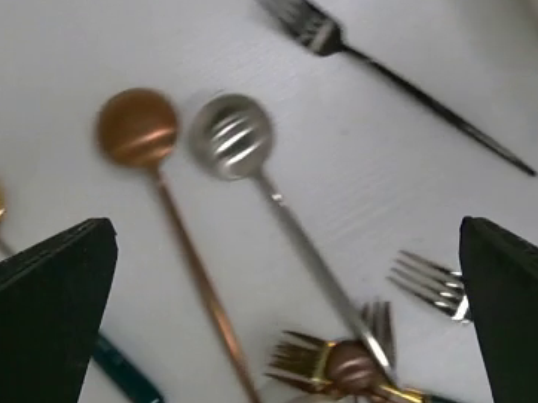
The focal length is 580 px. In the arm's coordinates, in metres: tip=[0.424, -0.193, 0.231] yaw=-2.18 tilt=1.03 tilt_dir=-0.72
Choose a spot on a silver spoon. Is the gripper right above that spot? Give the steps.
Silver spoon: at (234, 136)
Where the gripper would land: (231, 237)
Error right in the picture ≈ -0.001 m
Error up in the picture ≈ 0.058 m
Picture right, in the arm's axes = (cos(yaw), sin(yaw)) = (cos(-2.18), sin(-2.18)) = (-0.572, -0.820)
Picture up, in the arm's axes = (-sin(yaw), cos(yaw)) = (0.820, -0.572)
Move = error right × picture right + error up × picture up = -0.001 × (-0.572, -0.820) + 0.058 × (0.820, -0.572) = (0.048, -0.032) m
Target = tip + move = (0.424, -0.193) + (0.048, -0.032) = (0.472, -0.225) m
Distance to move = √(0.048² + (-0.032)²) = 0.058 m
Lined up (within 0.02 m)? 0.058 ≥ 0.02, so no
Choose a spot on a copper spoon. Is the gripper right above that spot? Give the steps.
Copper spoon: at (138, 125)
Where the gripper would land: (231, 237)
Error right in the picture ≈ -0.055 m
Error up in the picture ≈ 0.064 m
Picture right, in the arm's axes = (cos(yaw), sin(yaw)) = (cos(-2.18), sin(-2.18)) = (-0.572, -0.820)
Picture up, in the arm's axes = (-sin(yaw), cos(yaw)) = (0.820, -0.572)
Move = error right × picture right + error up × picture up = -0.055 × (-0.572, -0.820) + 0.064 × (0.820, -0.572) = (0.084, 0.008) m
Target = tip + move = (0.424, -0.193) + (0.084, 0.008) = (0.508, -0.185) m
Distance to move = √(0.084² + 0.008²) = 0.084 m
Lined up (within 0.02 m)? 0.084 ≥ 0.02, so no
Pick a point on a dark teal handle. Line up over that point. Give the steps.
Dark teal handle: at (121, 371)
Where the gripper would land: (231, 237)
Error right in the picture ≈ -0.062 m
Error up in the picture ≈ -0.077 m
Picture right, in the arm's axes = (cos(yaw), sin(yaw)) = (cos(-2.18), sin(-2.18)) = (-0.572, -0.820)
Picture up, in the arm's axes = (-sin(yaw), cos(yaw)) = (0.820, -0.572)
Move = error right × picture right + error up × picture up = -0.062 × (-0.572, -0.820) + (-0.077) × (0.820, -0.572) = (-0.028, 0.095) m
Target = tip + move = (0.424, -0.193) + (-0.028, 0.095) = (0.396, -0.098) m
Distance to move = √((-0.028)² + 0.095²) = 0.099 m
Lined up to begin with (within 0.02 m)? 0.099 ≥ 0.02, so no
